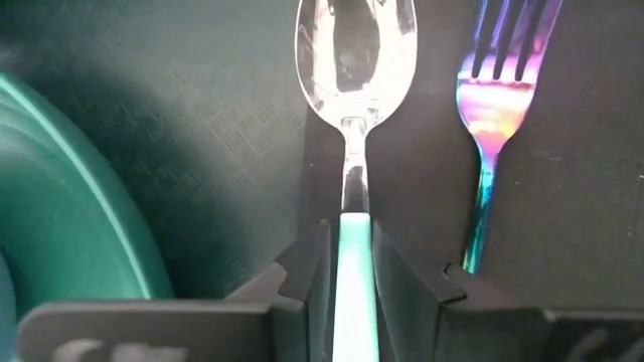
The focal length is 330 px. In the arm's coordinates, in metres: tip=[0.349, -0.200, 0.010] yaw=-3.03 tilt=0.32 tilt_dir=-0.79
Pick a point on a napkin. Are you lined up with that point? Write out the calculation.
Napkin: at (423, 151)
Going straight down, the gripper lands at: (354, 236)
Error right in the image ≈ 0.021 m
Error up in the image ≈ 0.029 m
Image right, in the arm's axes = (cos(yaw), sin(yaw)) = (cos(-3.03), sin(-3.03)) = (-0.994, -0.111)
Image up, in the arm's axes = (-sin(yaw), cos(yaw)) = (0.111, -0.994)
Move = error right × image right + error up × image up = 0.021 × (-0.994, -0.111) + 0.029 × (0.111, -0.994) = (-0.018, -0.031) m
Goal = tip + move = (0.349, -0.200) + (-0.018, -0.031) = (0.331, -0.231) m
Length of the move = √((-0.018)² + (-0.031)²) = 0.036 m
Lined up (within 0.02 m)? 0.036 ≥ 0.02, so no
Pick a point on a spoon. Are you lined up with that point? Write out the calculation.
Spoon: at (354, 60)
Going straight down, the gripper lands at: (354, 236)
Error right in the image ≈ -0.001 m
Error up in the image ≈ 0.056 m
Image right, in the arm's axes = (cos(yaw), sin(yaw)) = (cos(-3.03), sin(-3.03)) = (-0.994, -0.111)
Image up, in the arm's axes = (-sin(yaw), cos(yaw)) = (0.111, -0.994)
Move = error right × image right + error up × image up = -0.001 × (-0.994, -0.111) + 0.056 × (0.111, -0.994) = (0.007, -0.056) m
Goal = tip + move = (0.349, -0.200) + (0.007, -0.056) = (0.356, -0.256) m
Length of the move = √(0.007² + (-0.056)²) = 0.056 m
Lined up (within 0.02 m)? 0.056 ≥ 0.02, so no
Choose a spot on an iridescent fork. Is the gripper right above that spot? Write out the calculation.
Iridescent fork: at (492, 91)
Going straight down, the gripper lands at: (354, 236)
Error right in the image ≈ 0.041 m
Error up in the image ≈ 0.047 m
Image right, in the arm's axes = (cos(yaw), sin(yaw)) = (cos(-3.03), sin(-3.03)) = (-0.994, -0.111)
Image up, in the arm's axes = (-sin(yaw), cos(yaw)) = (0.111, -0.994)
Move = error right × image right + error up × image up = 0.041 × (-0.994, -0.111) + 0.047 × (0.111, -0.994) = (-0.036, -0.051) m
Goal = tip + move = (0.349, -0.200) + (-0.036, -0.051) = (0.313, -0.251) m
Length of the move = √((-0.036)² + (-0.051)²) = 0.062 m
Lined up (within 0.02 m)? 0.062 ≥ 0.02, so no
